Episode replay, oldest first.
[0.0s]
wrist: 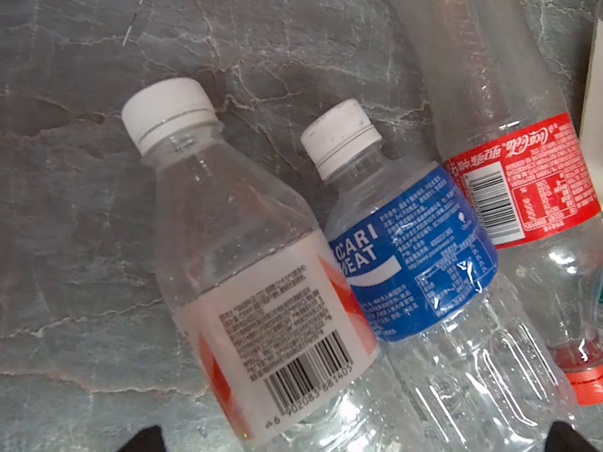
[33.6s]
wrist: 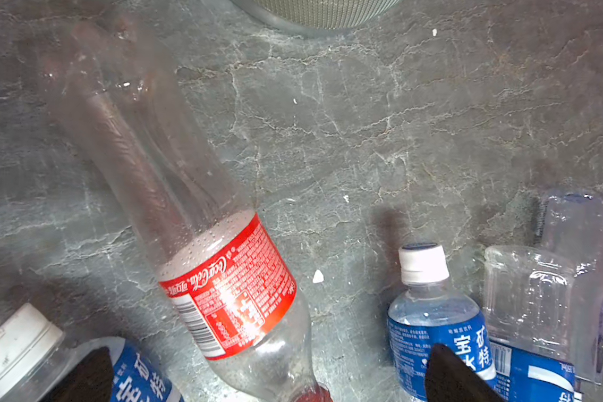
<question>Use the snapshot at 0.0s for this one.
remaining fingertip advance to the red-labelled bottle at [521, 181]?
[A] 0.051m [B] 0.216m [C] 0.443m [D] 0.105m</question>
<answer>D</answer>
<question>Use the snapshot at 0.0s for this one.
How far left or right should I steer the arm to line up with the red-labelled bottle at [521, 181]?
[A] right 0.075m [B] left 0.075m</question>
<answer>A</answer>
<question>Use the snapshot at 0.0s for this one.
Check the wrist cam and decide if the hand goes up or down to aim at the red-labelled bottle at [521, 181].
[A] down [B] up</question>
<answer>B</answer>
